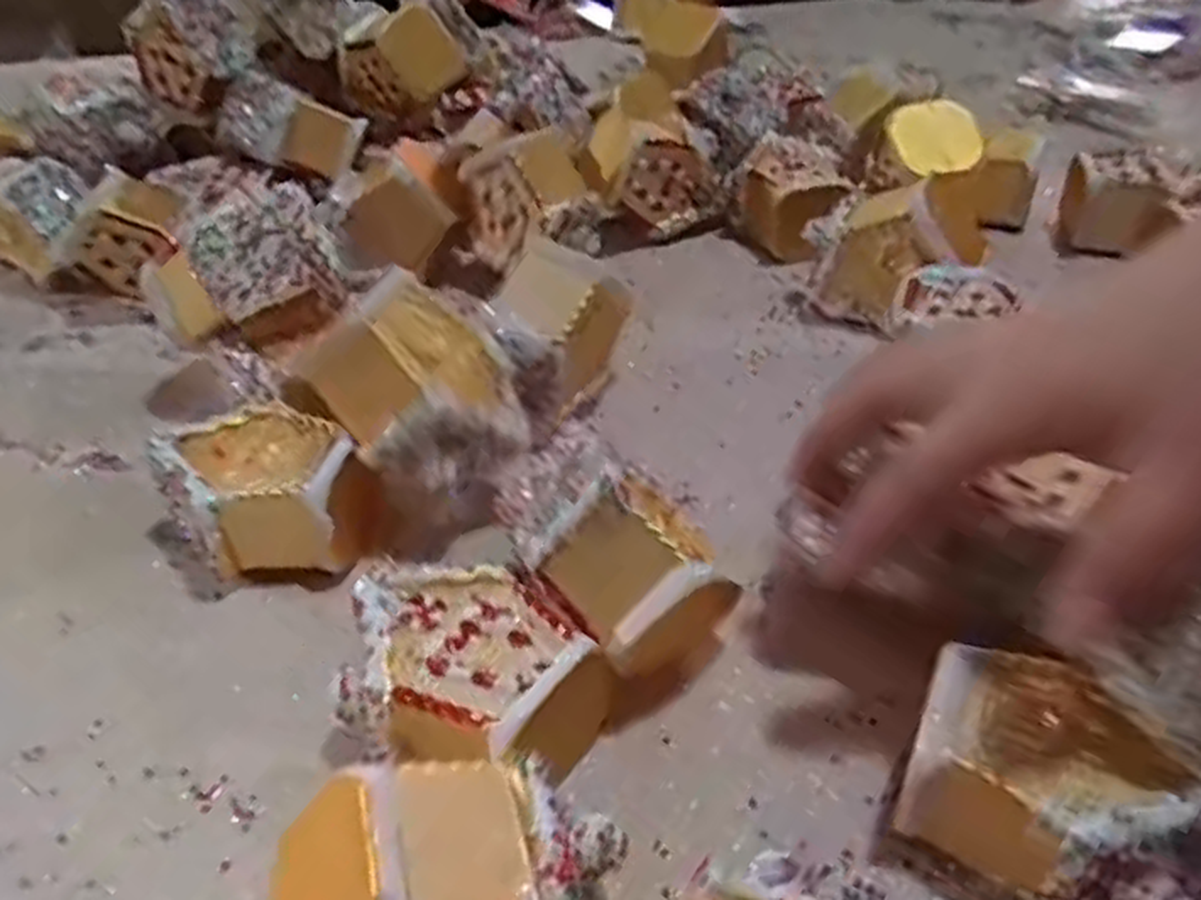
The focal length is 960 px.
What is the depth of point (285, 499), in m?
0.354
